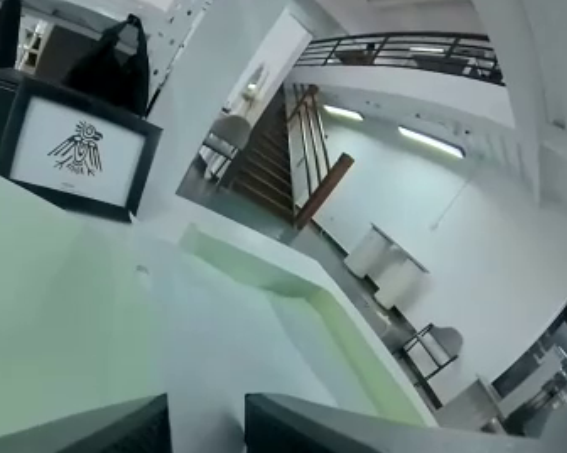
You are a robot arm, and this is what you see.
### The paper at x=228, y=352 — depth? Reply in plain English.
About 18.0 cm from the camera.

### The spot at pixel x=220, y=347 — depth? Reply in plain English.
About 17.9 cm from the camera.

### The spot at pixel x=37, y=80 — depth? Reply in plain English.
About 15.1 cm from the camera.

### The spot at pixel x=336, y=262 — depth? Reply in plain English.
About 382.0 cm from the camera.

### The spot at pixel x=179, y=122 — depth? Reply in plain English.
About 84.0 cm from the camera.

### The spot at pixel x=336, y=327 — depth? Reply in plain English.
About 32.4 cm from the camera.

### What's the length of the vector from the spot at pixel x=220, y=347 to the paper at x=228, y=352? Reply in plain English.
That's roughly 0.8 cm.

